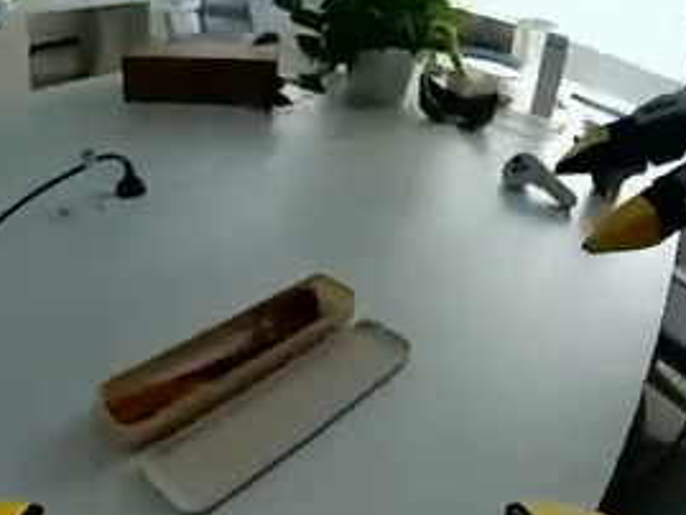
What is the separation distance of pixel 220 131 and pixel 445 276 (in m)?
0.48

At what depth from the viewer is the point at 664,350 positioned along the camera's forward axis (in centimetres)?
107.1

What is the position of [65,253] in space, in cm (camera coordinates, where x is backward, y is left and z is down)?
(-50.2, 28.4, -0.4)

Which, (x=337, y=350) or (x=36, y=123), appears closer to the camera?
(x=337, y=350)

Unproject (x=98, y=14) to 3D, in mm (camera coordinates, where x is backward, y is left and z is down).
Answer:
(-3213, 1672, -1713)

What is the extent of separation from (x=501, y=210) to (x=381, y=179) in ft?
0.57

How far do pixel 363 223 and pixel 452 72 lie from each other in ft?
1.99

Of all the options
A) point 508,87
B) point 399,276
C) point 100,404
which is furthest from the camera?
point 508,87

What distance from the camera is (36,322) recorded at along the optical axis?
409mm

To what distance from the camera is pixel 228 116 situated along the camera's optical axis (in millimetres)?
921

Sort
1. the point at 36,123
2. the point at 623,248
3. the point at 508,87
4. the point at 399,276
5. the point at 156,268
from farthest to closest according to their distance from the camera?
the point at 508,87 > the point at 36,123 > the point at 399,276 > the point at 156,268 > the point at 623,248

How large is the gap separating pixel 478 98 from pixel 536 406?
0.78 meters

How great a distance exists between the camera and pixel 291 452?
0.35 m

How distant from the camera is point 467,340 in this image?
1.565 feet

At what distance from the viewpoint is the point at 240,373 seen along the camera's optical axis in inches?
14.88

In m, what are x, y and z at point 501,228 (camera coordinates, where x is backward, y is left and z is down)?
(-0.683, -0.206, -0.038)

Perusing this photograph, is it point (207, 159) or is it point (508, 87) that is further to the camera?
point (508, 87)

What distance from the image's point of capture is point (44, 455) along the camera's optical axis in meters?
0.30

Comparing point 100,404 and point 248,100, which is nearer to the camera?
point 100,404

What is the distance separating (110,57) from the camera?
329.6 centimetres

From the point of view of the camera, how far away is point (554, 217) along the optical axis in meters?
0.74

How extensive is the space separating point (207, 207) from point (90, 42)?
3.55 meters

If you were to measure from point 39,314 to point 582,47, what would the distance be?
243.7 cm
